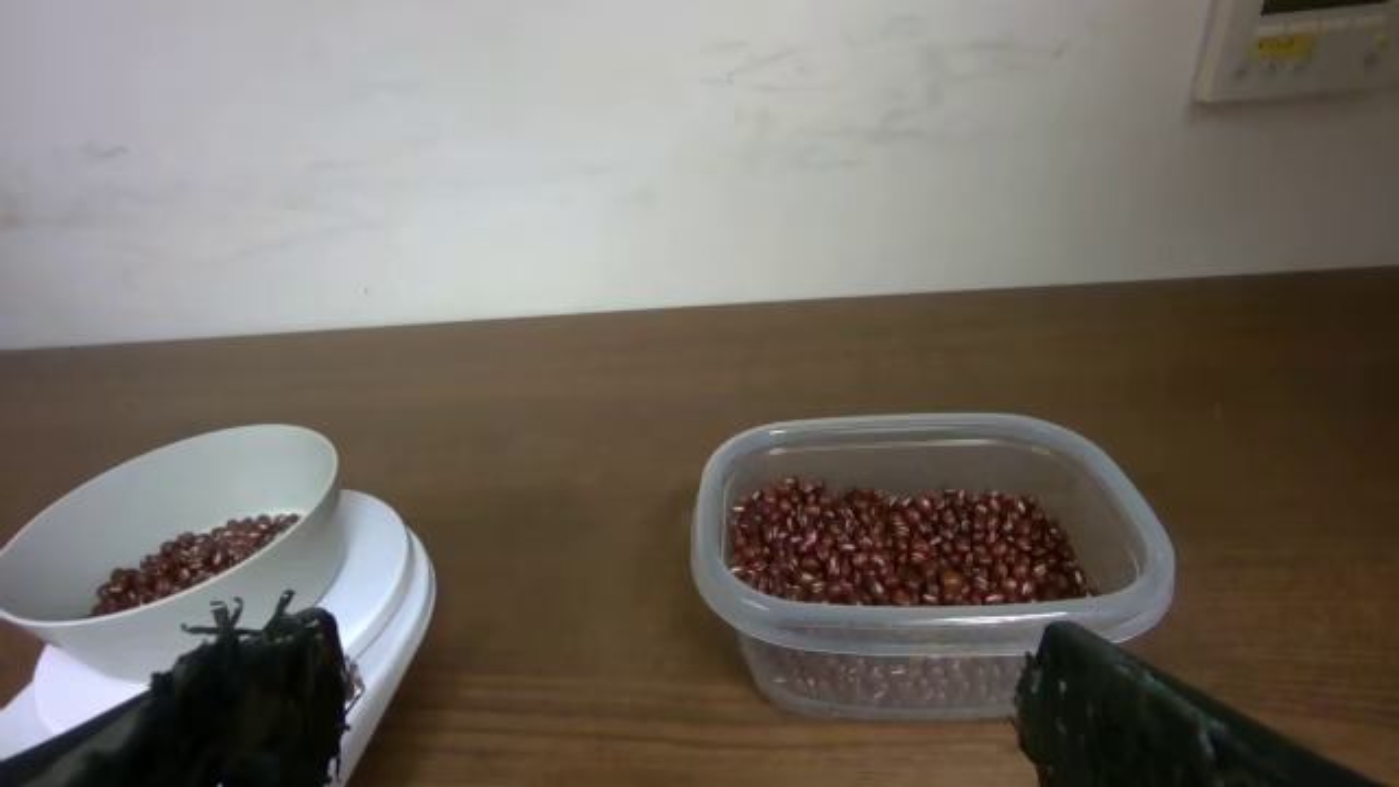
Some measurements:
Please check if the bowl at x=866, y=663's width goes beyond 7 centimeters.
Yes.
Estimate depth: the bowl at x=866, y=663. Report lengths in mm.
Approx. 240 millimeters.
